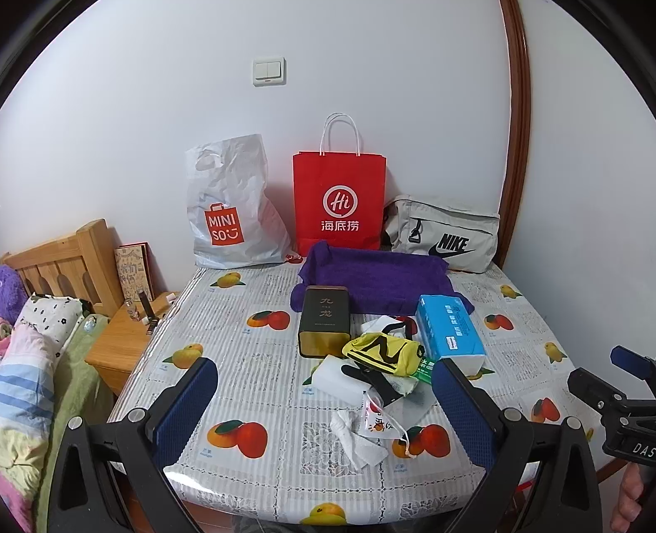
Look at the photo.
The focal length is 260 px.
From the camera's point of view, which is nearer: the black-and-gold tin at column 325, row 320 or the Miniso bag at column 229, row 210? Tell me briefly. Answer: Looks like the black-and-gold tin.
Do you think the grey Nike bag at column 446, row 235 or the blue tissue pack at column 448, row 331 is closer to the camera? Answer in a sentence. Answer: It looks like the blue tissue pack is nearer.
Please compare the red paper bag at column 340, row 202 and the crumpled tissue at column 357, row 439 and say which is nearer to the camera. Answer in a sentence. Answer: The crumpled tissue is the nearer one.
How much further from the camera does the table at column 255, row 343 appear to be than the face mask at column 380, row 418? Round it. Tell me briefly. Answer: Something like 14cm.
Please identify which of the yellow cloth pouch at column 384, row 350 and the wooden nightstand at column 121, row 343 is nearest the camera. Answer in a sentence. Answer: The yellow cloth pouch is closer.
